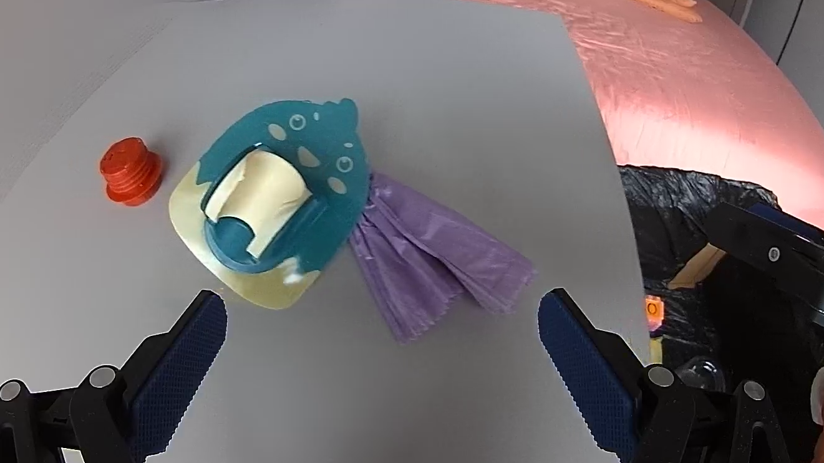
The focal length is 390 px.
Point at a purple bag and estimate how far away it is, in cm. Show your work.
Pixel: (419, 253)
Edge pixels: (389, 325), (460, 214)
Apparent span = √((460 - 389)² + (325 - 214)²) = 132 px
True span ≈ 5.9 cm
Depth = focal length × true span / apparent span = 390 × 5.9 / 132 = 17.4 cm
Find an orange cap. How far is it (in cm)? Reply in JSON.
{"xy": [131, 169], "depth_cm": 19.8}
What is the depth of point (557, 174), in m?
0.23
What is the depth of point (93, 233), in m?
0.20
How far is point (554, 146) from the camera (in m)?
0.24
